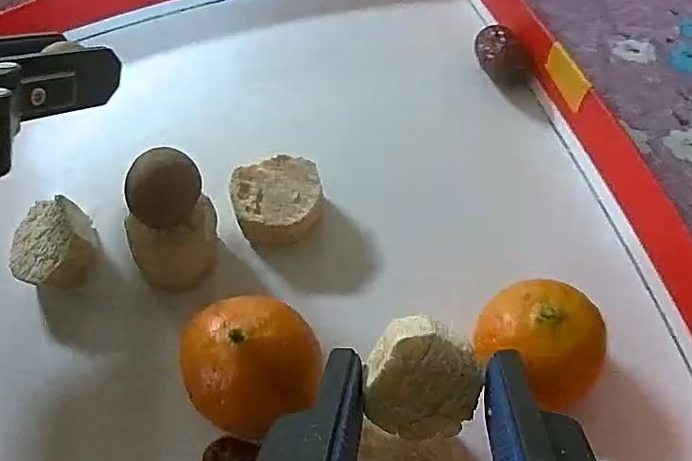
If sunlight bounced off a mirror at the pale beige chunk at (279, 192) and landed on the round brown fruit at (164, 183), which way in the frame would the reflected light travel, left or right? Return JSON. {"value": "left"}
Putting the pale beige chunk and the round brown fruit at (164, 183) in a lunchbox without changing their sideways order in the image, on which side does the pale beige chunk end up: left or right? Return JSON. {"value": "right"}
